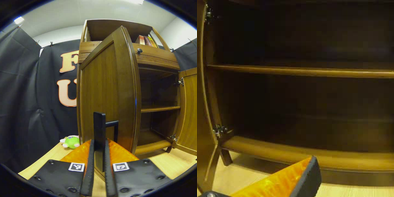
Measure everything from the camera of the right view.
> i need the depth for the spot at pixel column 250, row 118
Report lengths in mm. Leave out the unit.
533
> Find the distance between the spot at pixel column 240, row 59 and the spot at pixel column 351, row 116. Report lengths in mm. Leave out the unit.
330
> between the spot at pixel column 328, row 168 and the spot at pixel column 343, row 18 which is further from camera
spot at pixel column 343, row 18
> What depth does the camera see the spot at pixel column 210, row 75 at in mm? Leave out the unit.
382
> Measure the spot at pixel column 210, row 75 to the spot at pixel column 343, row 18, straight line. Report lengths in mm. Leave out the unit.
343
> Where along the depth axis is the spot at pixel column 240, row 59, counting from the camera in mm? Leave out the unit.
466
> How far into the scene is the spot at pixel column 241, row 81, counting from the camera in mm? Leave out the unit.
487
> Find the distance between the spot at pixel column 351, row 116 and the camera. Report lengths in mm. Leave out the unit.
542
